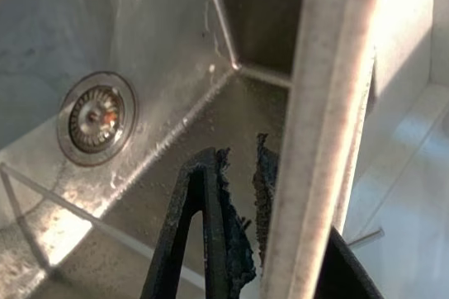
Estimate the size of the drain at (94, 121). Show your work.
Real span ≈ 11.4 cm
Edge pixels: (75, 162), (116, 75)
Span in pixels = √((116 − 75)² + (162 − 75)²) = 96 px
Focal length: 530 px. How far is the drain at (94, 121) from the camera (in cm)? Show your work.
Depth = focal length × real span ÷ span in pixels = 530 × 11.4 ÷ 96 = 62.9 cm
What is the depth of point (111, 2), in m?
0.588
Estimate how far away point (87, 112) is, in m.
0.623
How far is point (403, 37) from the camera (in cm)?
67.6
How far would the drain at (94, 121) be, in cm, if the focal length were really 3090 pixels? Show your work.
Depth = focal length × real span ÷ span in pixels = 3090 × 11.4 ÷ 96 = 366.9 cm
